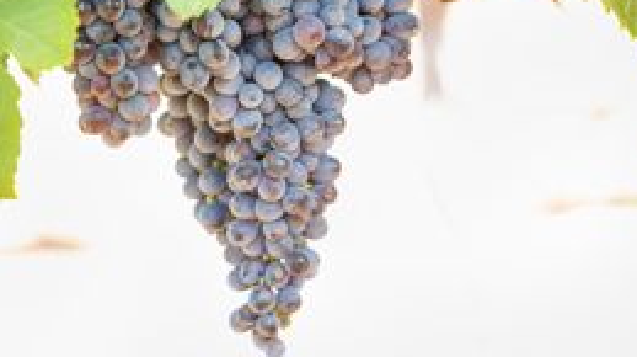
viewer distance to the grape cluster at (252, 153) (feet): 5
